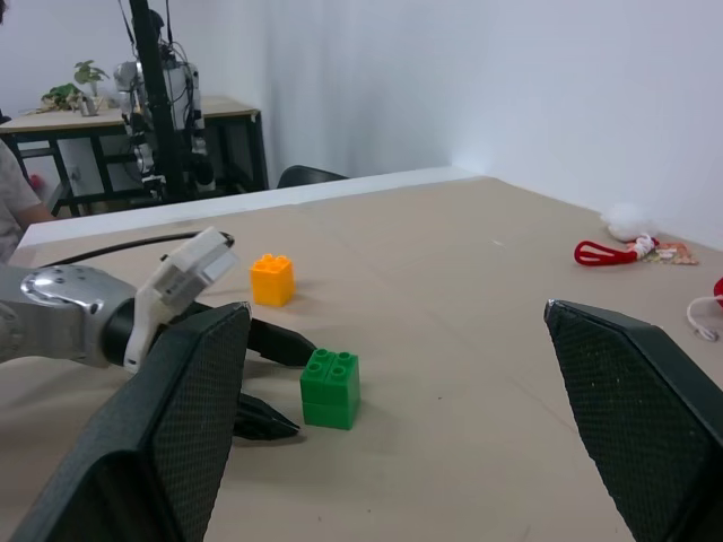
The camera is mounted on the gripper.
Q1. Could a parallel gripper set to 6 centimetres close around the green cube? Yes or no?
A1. yes

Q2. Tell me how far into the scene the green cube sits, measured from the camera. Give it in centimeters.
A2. approximately 27.1 centimetres

